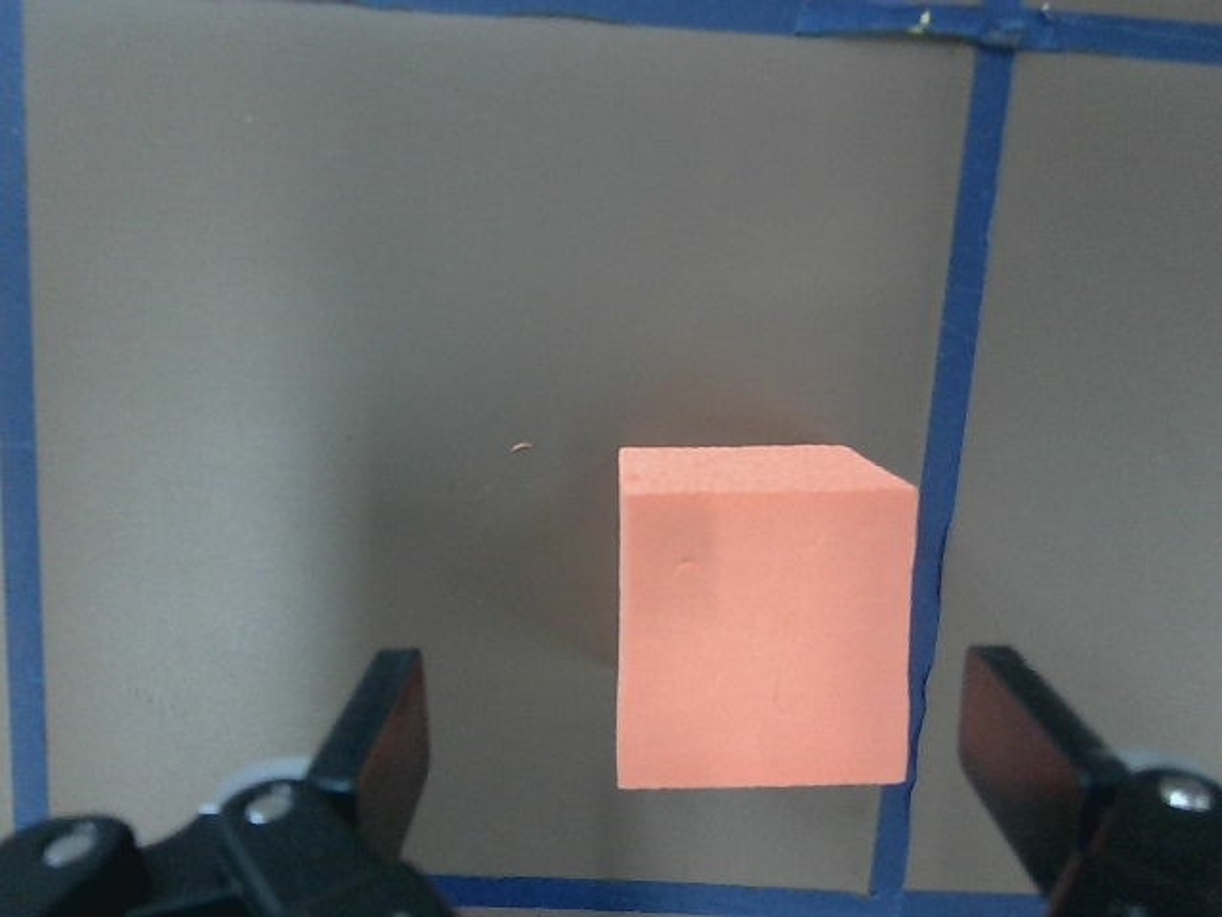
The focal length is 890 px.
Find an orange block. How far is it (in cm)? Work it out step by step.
Pixel: (766, 554)
Edges: (622, 616), (908, 618)
Apparent span = √((908 - 622)² + (618 - 616)²) = 286 px
Physical span ≈ 5.9 cm
Distance = focal length · physical span / apparent span = 890 · 5.9 / 286 = 18.4 cm
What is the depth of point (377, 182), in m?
0.23
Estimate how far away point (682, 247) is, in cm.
22.9
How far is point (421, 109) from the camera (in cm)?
22.2
